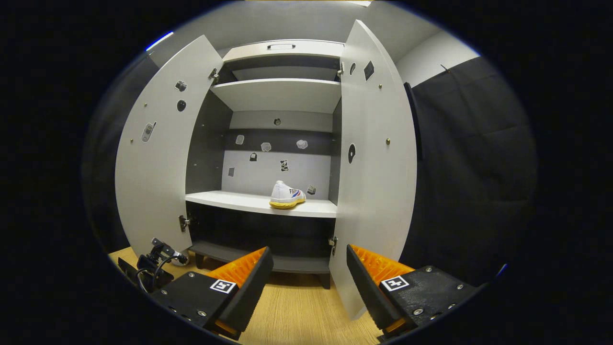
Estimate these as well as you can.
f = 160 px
- From where this photo was taken, how far away is the spot at x=429, y=119?
[1] 470 mm
[2] 968 mm
[3] 1389 mm
[4] 675 mm
- [4] 675 mm
- Give the depth of the spot at x=223, y=96 relative to the camera.
[1] 465 mm
[2] 318 mm
- [1] 465 mm
- I need the actual distance from the spot at x=429, y=119 to the spot at x=219, y=163, not the on-screen one.
[1] 2358 mm
[2] 4569 mm
[3] 8852 mm
[4] 1217 mm
- [4] 1217 mm
- Which is farther away in this picture, the spot at x=219, y=163 or the spot at x=393, y=177?
[1] the spot at x=219, y=163
[2] the spot at x=393, y=177
- [1] the spot at x=219, y=163
- I'm wondering how far the spot at x=223, y=96 is from the spot at x=271, y=104.
[1] 214 mm
[2] 324 mm
- [1] 214 mm
- How far from the camera would you say the spot at x=271, y=104 is?
[1] 1232 mm
[2] 577 mm
[3] 270 mm
- [2] 577 mm
- Report the depth value at the spot at x=255, y=175.
[1] 657 mm
[2] 370 mm
- [1] 657 mm
